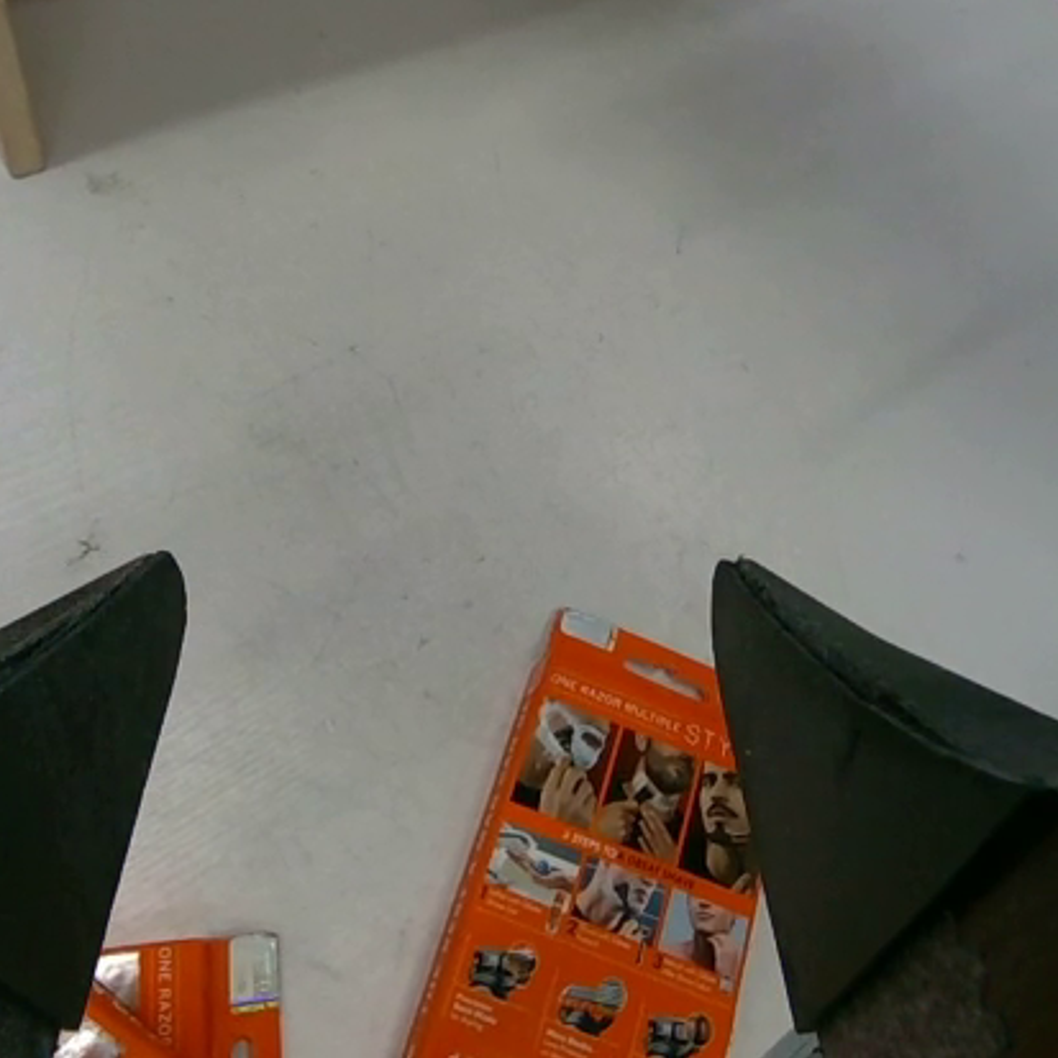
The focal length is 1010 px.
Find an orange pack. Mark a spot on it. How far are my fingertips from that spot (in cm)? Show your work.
Where the fingertips would meet: at (449, 576), depth ≈ 14.9 cm
Orange pack: at (605, 903), depth ≈ 34.1 cm
Forward = object depth − fingertip depth = 34.1 − 14.9 = 19.2 cm
Right of the fingertips ≈ 4.6 cm
Down from the fingertips ≈ 13.3 cm
Straight-line distance = √(forward² + right² + down²) = √(19.2² + 4.6² + 13.3²) = 23.8 cm
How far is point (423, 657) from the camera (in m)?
0.39
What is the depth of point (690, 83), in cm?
55.1
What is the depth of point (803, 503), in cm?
45.5
